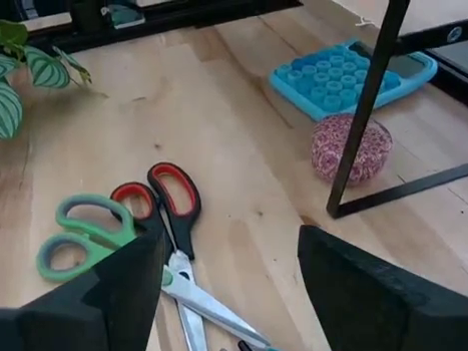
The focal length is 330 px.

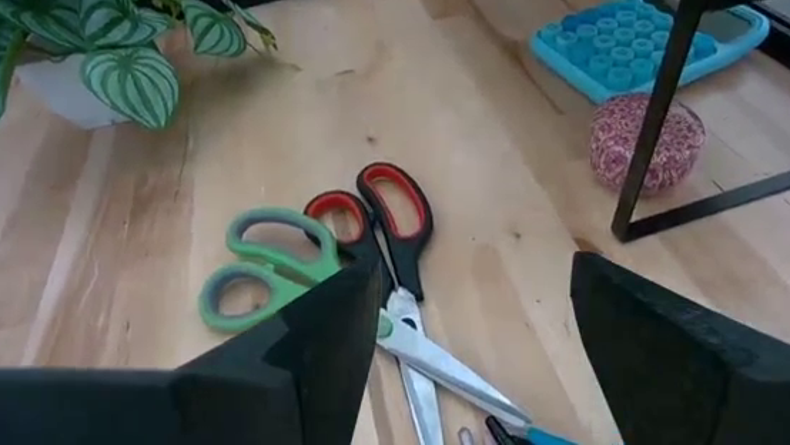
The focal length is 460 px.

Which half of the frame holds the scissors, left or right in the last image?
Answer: left
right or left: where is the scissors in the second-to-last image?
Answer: left
